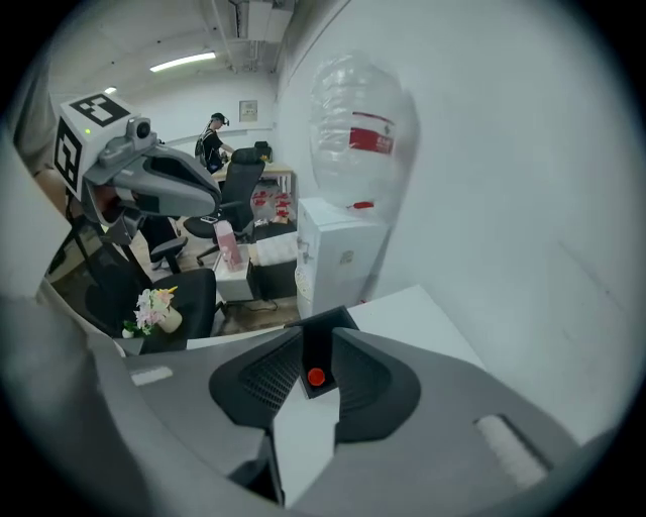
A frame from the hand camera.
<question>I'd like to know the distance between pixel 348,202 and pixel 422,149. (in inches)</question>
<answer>11.3 in</answer>
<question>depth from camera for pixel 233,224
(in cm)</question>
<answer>129.5 cm</answer>
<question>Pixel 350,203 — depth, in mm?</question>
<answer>502 mm</answer>
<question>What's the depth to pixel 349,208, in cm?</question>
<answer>52.0 cm</answer>
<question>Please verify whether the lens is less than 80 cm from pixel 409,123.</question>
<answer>yes</answer>
